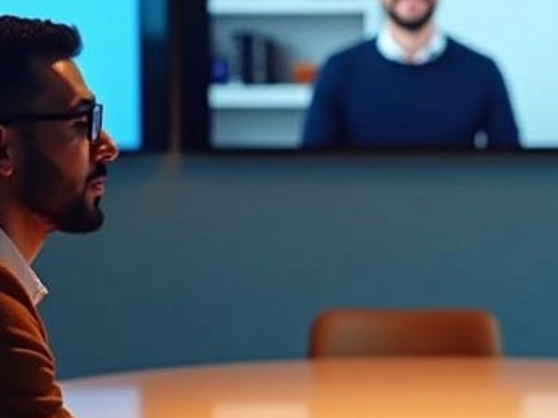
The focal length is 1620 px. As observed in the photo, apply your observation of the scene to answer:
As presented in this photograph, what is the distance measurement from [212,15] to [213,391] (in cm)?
209

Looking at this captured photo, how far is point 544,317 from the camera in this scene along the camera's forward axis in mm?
5149

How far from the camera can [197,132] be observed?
5.17 metres

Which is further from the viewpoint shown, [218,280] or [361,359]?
[218,280]

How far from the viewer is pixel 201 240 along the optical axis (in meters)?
5.20

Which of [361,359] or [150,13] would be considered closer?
[361,359]

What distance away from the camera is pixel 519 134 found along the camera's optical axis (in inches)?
200

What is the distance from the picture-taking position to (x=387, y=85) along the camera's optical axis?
511cm

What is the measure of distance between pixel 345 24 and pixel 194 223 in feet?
2.59

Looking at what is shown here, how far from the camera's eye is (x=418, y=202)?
16.9 feet

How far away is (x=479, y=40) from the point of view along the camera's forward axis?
5077 millimetres

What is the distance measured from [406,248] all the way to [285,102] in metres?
0.60

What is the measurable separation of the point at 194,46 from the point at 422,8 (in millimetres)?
725

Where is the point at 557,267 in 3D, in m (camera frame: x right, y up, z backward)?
(0.89, -0.19, -5.14)

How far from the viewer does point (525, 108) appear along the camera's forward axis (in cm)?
508

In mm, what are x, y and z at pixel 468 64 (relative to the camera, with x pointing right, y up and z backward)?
(594, 455, -5089)

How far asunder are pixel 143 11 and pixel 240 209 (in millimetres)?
684

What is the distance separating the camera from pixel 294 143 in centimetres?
512

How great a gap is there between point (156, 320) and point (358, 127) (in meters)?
0.89

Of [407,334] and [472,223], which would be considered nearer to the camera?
[407,334]

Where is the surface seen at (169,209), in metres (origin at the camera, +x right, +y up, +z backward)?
(-0.35, 0.00, -5.19)
